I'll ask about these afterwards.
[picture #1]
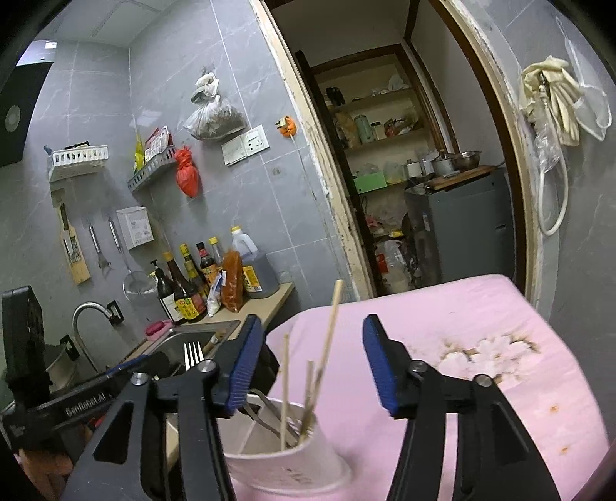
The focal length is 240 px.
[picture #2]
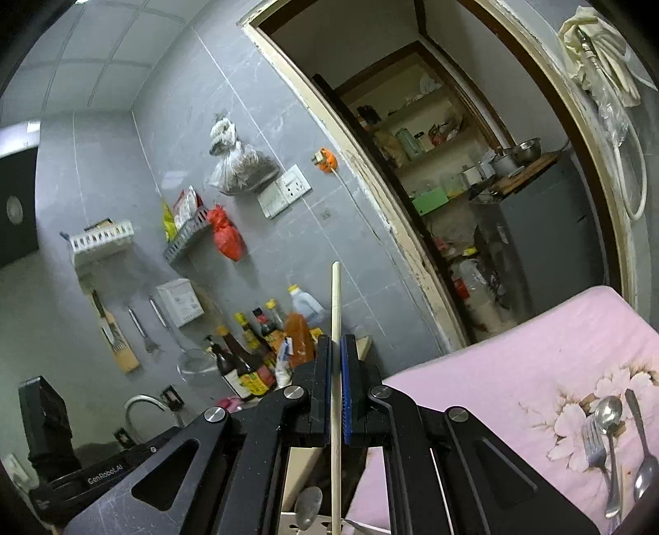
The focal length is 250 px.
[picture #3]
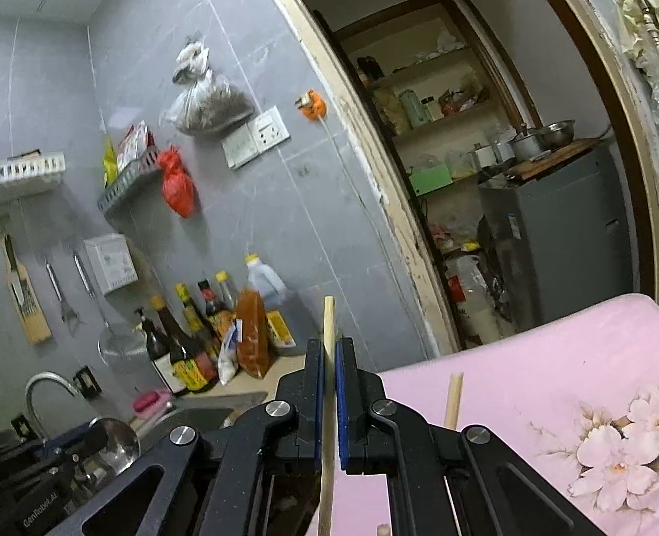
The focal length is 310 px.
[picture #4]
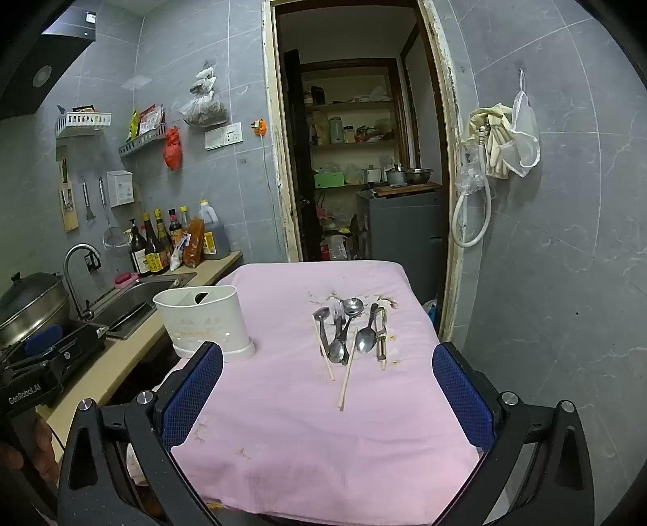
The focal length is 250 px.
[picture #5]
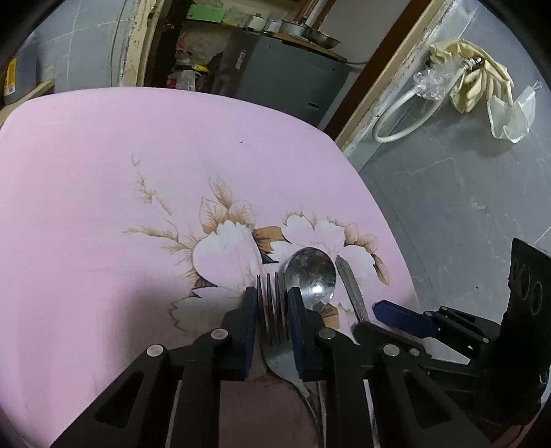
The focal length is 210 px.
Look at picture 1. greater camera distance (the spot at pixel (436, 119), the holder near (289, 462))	the spot at pixel (436, 119)
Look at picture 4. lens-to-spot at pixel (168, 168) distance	91 cm
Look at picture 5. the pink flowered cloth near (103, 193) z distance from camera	12 cm
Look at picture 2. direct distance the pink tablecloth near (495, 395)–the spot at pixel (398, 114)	195 cm
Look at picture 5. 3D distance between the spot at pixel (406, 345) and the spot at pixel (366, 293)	6 cm
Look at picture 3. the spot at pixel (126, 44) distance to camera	69 cm
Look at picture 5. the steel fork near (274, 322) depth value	12 cm
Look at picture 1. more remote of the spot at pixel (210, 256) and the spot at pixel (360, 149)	the spot at pixel (360, 149)
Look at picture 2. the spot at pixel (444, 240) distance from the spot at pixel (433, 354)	132 cm
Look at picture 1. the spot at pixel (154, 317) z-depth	79 cm
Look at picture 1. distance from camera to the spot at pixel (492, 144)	86 cm
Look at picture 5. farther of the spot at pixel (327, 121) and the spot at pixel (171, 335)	the spot at pixel (327, 121)
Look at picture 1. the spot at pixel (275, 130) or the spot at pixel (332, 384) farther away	the spot at pixel (275, 130)
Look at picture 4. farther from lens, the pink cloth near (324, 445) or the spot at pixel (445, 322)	the spot at pixel (445, 322)
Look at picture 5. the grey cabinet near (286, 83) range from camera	74 cm
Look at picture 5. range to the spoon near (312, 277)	13 cm
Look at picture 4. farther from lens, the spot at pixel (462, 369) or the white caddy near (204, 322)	the white caddy near (204, 322)
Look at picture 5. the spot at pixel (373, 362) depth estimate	6 cm
